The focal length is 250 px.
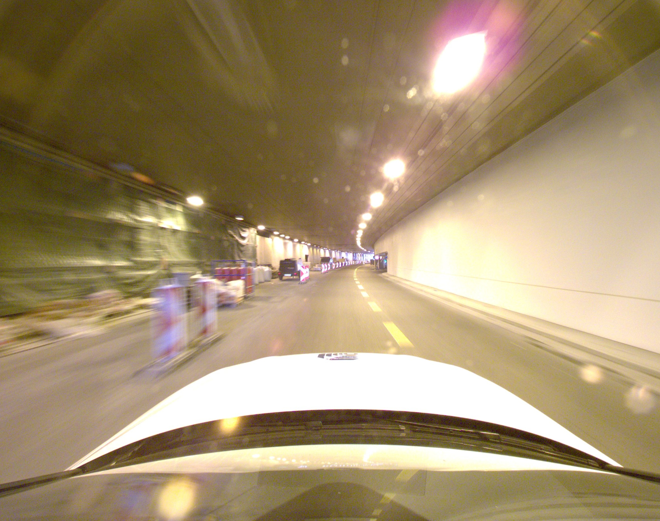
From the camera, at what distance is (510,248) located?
21.7ft

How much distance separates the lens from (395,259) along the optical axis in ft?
69.9

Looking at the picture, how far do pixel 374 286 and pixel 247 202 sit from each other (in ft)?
26.6

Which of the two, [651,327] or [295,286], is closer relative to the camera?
[651,327]

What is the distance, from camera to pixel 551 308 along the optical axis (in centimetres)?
532

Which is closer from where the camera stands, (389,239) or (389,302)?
(389,302)

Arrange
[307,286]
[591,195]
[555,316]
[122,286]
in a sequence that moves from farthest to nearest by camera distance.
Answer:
[307,286] > [122,286] > [555,316] > [591,195]

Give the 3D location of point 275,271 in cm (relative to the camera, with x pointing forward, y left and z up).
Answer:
(2187, 520, -111)

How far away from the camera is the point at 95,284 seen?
23.3ft

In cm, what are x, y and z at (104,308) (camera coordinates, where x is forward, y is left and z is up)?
(652, 608, -129)

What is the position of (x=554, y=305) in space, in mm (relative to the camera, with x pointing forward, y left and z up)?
(5253, -4690, -972)

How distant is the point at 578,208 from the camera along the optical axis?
4.71m

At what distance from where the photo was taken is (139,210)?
29.6 feet

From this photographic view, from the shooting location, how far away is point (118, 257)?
8121 millimetres

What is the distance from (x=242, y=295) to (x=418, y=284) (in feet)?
30.8

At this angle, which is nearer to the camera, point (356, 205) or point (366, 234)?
point (356, 205)

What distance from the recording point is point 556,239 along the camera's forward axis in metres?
5.21

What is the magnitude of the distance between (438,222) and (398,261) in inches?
344

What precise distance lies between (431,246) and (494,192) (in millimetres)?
5204

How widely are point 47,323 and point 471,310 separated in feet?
33.6

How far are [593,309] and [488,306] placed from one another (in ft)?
9.09

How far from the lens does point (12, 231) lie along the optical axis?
5.51 m

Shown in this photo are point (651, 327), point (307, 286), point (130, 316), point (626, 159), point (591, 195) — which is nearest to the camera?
point (651, 327)
